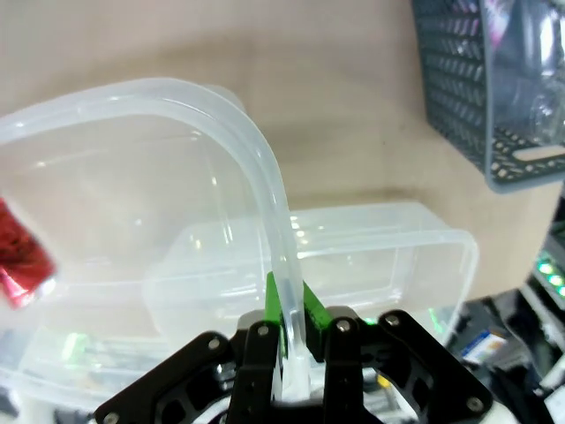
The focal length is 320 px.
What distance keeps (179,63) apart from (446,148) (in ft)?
0.970

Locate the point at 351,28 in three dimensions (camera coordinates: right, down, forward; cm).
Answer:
(6.4, -17.6, 25.9)

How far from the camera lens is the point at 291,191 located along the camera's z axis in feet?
1.128

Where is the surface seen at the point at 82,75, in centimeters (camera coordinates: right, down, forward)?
(-20.3, -14.5, 25.9)

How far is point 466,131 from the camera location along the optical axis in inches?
8.94

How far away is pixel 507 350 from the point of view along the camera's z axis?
2116 millimetres

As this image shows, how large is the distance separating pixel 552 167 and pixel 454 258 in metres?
0.147

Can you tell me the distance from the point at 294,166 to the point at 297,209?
0.170 ft

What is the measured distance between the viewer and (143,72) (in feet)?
0.877

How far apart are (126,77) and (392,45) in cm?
26.0

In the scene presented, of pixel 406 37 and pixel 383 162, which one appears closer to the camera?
pixel 406 37

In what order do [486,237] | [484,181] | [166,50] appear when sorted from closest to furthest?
[166,50], [484,181], [486,237]

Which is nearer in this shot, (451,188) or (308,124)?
(308,124)

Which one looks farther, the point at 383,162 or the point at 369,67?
the point at 383,162

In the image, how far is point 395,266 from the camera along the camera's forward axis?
1.345ft

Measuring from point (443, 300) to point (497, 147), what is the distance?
188 millimetres

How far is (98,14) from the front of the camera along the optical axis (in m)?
0.229

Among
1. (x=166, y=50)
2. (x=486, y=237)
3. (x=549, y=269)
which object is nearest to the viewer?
(x=166, y=50)

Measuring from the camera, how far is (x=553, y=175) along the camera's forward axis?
0.210 meters

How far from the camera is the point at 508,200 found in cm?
36.9

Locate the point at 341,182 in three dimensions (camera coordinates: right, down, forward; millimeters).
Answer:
(63, -39, 342)

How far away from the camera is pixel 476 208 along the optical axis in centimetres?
37.2

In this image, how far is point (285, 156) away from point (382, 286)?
0.764ft
